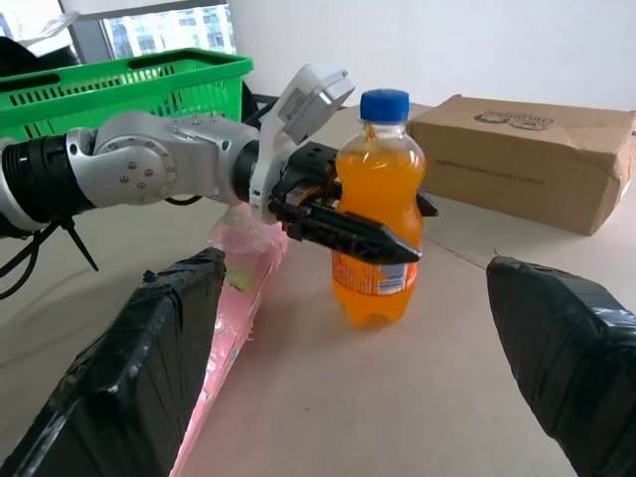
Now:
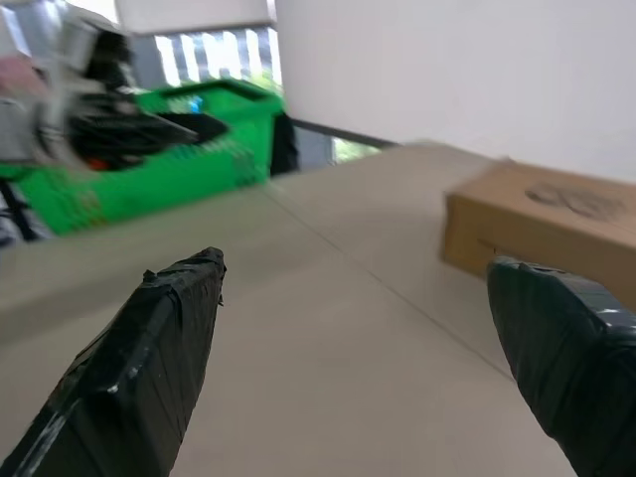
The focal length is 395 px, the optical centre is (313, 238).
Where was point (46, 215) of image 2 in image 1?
hidden
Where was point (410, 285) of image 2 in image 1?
hidden
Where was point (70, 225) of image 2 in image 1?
hidden
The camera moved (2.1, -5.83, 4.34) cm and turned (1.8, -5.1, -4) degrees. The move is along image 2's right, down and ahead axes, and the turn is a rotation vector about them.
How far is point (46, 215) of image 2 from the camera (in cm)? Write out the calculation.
Same point in image 1: hidden, so can't triangulate
Depth ≈ 51.3 cm
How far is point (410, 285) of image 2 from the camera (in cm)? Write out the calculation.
Same point in image 1: hidden, so can't triangulate
Depth ≈ 36.5 cm
